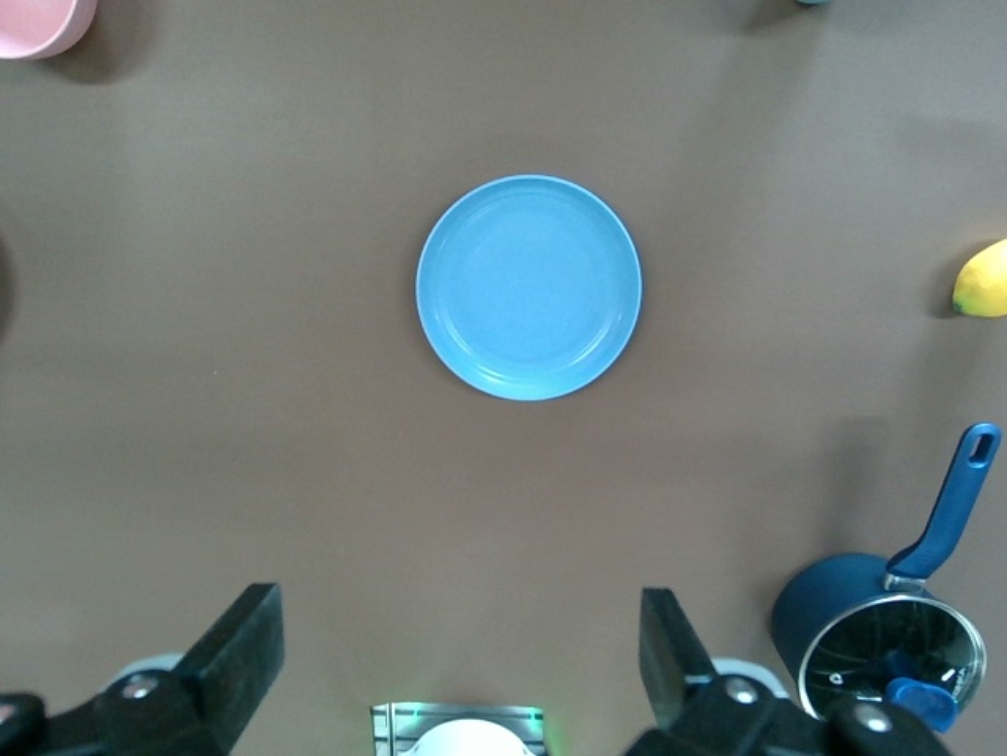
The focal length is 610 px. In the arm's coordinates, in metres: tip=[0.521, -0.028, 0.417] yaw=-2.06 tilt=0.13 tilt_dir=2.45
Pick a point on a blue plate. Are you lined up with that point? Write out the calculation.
Blue plate: pixel (529, 287)
Where the gripper would land: (502, 335)
Gap right in the picture: about 0.024 m
Gap up in the picture: about 0.044 m
Picture right, in the arm's axes = (cos(yaw), sin(yaw)) = (cos(-2.06), sin(-2.06)) = (-0.470, -0.883)
Picture up, in the arm's axes = (-sin(yaw), cos(yaw)) = (0.883, -0.470)
Move = gap right * picture right + gap up * picture up = 0.024 * (-0.470, -0.883) + 0.044 * (0.883, -0.470) = (0.028, -0.042) m
Goal = tip + move = (0.521, -0.028) + (0.028, -0.042) = (0.549, -0.070) m
Length of the move = sqrt(0.028^2 + (-0.042)^2) = 0.050 m
Lined up (within 0.02 m)? 0.050 >= 0.02, so no
